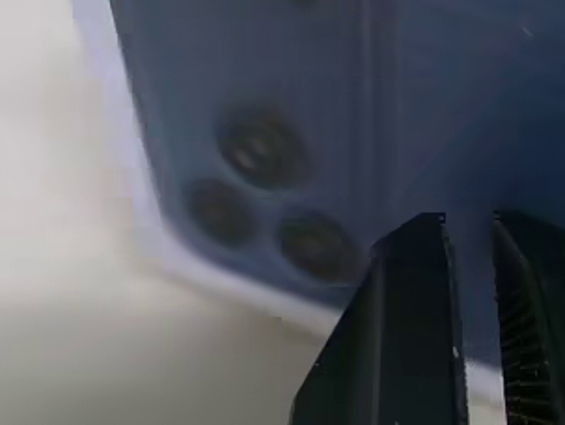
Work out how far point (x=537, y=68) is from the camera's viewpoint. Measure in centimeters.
Roughly 7.8 cm.
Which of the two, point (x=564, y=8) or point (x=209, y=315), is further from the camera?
Point (x=209, y=315), by depth.
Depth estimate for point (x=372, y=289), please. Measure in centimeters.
Close to 7.3 cm.
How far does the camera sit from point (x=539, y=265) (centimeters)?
I'd estimate 7.2 cm.
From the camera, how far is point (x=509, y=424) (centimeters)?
7.7 cm.
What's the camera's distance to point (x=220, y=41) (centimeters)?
Maybe 10.0 cm.
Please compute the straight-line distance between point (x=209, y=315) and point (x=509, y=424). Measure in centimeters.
I get 7.2 cm.
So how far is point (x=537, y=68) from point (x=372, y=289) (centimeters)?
Roughly 3.1 cm.
